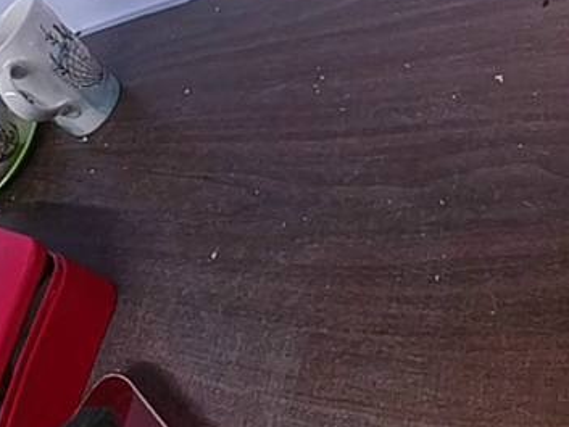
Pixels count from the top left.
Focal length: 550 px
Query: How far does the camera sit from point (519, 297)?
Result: 10.2 in
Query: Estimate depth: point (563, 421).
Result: 8.7 in
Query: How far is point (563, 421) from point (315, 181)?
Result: 8.4 in
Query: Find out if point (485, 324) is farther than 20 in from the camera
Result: nope
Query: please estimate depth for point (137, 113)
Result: 20.2 in
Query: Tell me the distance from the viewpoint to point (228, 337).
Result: 13.5 in
